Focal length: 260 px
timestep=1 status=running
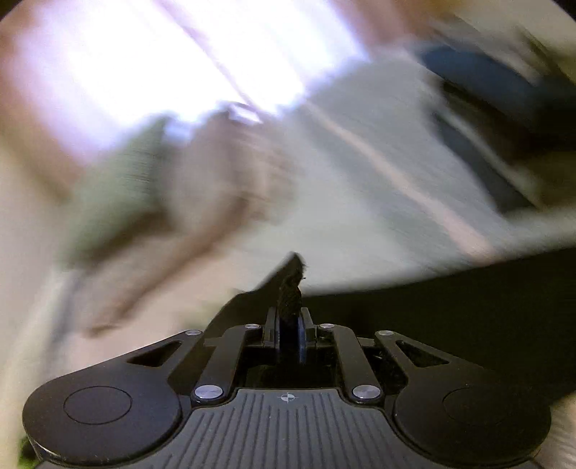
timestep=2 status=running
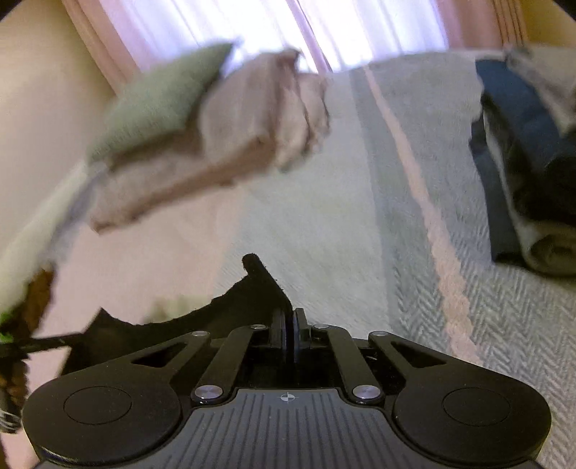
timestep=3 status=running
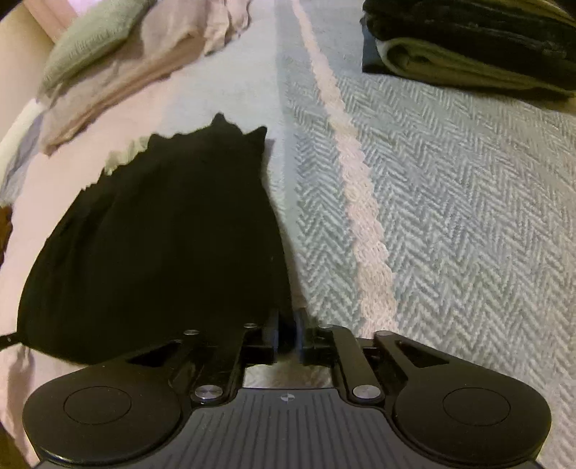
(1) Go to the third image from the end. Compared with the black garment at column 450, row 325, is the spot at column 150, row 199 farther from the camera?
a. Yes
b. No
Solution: a
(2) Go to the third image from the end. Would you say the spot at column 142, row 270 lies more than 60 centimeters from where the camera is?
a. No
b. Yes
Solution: a
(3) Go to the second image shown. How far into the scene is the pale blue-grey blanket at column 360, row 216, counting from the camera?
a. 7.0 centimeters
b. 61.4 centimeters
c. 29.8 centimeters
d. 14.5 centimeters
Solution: c
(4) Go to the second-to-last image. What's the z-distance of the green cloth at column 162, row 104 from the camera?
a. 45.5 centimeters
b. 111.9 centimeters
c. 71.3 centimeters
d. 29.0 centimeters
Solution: a
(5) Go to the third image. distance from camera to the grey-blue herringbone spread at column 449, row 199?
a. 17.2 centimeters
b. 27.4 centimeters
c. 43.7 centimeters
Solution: a
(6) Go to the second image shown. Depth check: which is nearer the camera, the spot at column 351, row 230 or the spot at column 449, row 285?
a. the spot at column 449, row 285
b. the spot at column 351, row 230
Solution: a
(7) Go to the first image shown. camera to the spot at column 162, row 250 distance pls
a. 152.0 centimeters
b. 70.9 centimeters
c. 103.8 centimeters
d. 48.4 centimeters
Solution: d
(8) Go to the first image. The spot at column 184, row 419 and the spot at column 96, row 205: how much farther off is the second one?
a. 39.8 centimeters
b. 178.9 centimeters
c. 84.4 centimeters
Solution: a
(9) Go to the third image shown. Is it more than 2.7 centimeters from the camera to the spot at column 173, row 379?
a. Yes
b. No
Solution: a
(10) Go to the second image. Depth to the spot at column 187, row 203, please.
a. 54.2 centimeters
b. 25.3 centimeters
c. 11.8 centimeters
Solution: a
